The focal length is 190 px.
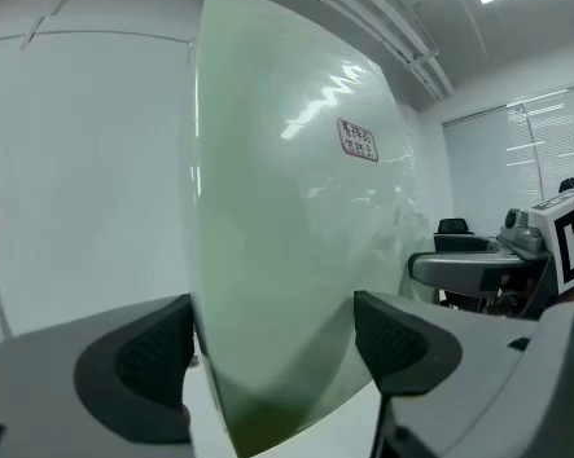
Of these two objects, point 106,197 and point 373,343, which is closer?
point 373,343

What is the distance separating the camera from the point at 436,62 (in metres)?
1.266

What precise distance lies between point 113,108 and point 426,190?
2878mm

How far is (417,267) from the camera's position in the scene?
0.488 feet

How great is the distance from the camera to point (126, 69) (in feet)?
1.806

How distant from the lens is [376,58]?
1631 millimetres

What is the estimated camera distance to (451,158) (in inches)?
76.47

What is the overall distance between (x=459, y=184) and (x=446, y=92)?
46.97 inches

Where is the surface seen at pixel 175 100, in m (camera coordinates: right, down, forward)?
(-0.516, -0.581, 0.700)

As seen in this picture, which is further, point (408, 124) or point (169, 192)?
point (408, 124)

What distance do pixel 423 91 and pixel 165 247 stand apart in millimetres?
3326

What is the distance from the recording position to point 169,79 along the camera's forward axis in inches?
26.26

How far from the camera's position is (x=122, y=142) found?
60.8 centimetres

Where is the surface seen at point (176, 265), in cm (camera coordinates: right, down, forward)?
(-46.6, 16.9, 77.3)

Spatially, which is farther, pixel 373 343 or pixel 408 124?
pixel 408 124

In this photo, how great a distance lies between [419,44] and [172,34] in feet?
6.458

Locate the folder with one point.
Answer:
(280, 230)

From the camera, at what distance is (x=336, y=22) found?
4.027 feet
